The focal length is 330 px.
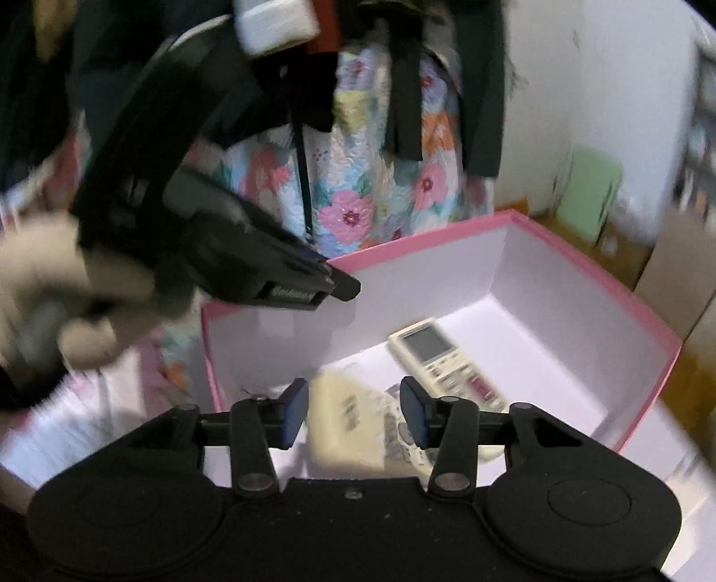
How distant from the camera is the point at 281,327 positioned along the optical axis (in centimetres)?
24.0

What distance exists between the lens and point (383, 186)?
923 millimetres

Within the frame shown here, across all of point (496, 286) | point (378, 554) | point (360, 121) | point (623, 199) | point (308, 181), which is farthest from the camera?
point (623, 199)

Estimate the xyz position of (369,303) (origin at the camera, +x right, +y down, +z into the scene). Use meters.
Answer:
(0.013, -0.007, 0.271)

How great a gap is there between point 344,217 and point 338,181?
0.10 metres

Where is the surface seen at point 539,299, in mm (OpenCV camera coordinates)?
(180, -12, 287)

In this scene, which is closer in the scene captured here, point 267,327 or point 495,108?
point 267,327

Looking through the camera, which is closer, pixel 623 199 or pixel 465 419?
pixel 465 419

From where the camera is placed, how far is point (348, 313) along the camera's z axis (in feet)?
0.87

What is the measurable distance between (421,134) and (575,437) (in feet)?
3.19

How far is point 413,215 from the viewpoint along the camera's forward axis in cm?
106.9

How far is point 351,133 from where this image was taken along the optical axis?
723 mm

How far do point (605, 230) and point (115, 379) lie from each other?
93.97 inches

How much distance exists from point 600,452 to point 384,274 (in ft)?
0.69

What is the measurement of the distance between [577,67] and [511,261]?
7.277 feet

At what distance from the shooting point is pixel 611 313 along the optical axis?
0.21m

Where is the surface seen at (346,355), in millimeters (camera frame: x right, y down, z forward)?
(-6, 39, 300)

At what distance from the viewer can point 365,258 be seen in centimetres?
23.7

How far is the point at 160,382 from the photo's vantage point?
48.2 centimetres

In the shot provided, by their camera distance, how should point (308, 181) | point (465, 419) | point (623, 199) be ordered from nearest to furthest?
1. point (465, 419)
2. point (308, 181)
3. point (623, 199)

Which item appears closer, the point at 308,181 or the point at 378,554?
the point at 378,554

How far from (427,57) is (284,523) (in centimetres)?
108.2

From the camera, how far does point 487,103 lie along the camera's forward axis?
2.181 feet
